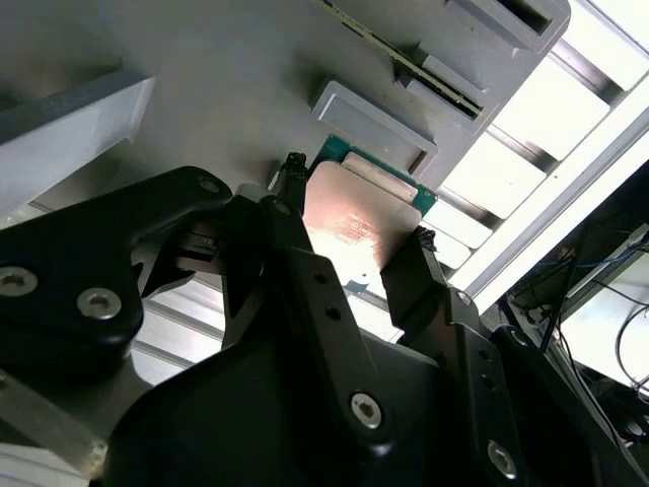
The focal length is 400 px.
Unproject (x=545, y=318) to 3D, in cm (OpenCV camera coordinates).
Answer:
(71.0, 24.4, 127.6)

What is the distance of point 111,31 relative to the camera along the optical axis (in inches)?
6.66

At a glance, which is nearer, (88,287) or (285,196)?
(88,287)

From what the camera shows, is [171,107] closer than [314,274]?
No

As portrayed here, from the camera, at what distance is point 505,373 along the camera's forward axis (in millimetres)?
102

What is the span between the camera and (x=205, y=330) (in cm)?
27.1

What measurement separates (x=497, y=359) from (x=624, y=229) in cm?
128.4

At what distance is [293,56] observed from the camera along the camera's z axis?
0.565ft

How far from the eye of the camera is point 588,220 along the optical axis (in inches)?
45.22

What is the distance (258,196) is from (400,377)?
0.215 ft

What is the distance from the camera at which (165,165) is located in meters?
0.201

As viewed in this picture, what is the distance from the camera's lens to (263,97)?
0.597 feet

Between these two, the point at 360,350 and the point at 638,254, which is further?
the point at 638,254

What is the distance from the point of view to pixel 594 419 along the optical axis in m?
0.089

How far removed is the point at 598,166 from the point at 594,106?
0.107 ft

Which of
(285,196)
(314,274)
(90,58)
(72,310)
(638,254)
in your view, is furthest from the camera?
(638,254)

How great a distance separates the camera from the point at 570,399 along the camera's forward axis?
3.65 inches

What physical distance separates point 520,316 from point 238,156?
4.359 ft

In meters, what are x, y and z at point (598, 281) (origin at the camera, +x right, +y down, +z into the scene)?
(0.774, 0.112, 1.116)

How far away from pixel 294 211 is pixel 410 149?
0.303 feet

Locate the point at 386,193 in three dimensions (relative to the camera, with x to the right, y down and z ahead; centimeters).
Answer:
(2.2, -1.6, 13.7)

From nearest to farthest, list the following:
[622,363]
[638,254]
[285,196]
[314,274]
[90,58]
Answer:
[314,274] → [285,196] → [90,58] → [638,254] → [622,363]

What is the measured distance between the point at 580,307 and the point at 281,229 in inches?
52.24
